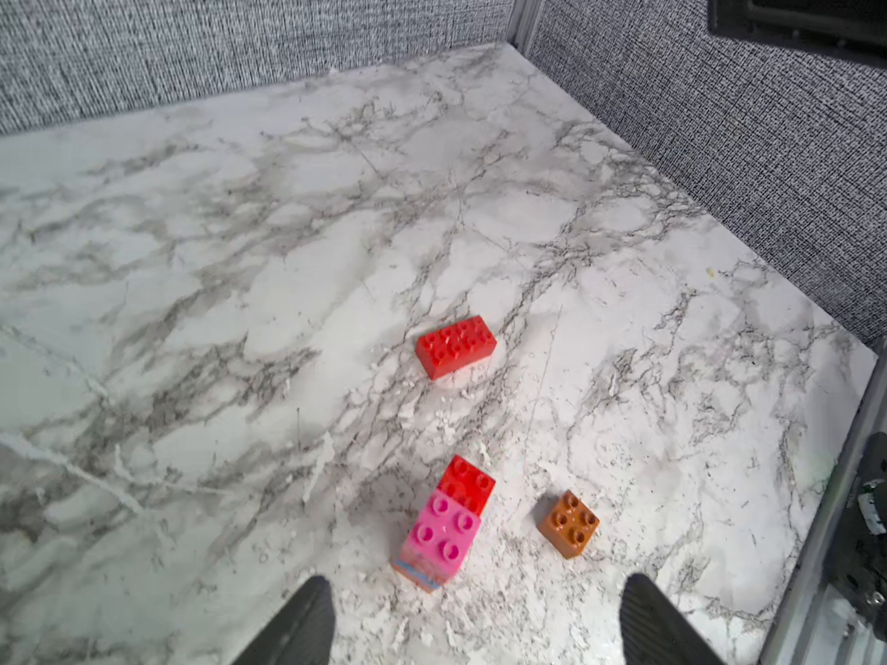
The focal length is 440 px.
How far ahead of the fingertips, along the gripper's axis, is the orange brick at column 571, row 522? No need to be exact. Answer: 16 cm
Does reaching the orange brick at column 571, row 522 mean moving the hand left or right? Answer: right
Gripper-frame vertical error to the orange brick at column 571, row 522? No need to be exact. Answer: down 15 cm
